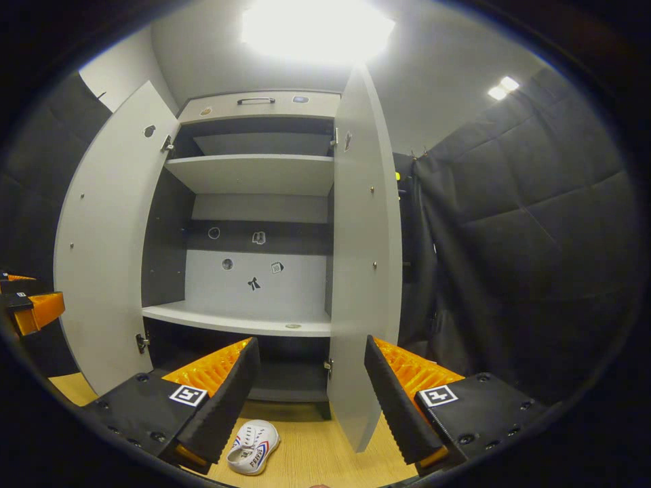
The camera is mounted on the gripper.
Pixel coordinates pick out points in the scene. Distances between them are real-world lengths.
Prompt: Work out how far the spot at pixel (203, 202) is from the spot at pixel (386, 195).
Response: approx. 73.4 cm

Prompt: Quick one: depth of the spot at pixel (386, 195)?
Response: approx. 18.9 cm

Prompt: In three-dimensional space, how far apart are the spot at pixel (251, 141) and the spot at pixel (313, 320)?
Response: approx. 67.7 cm

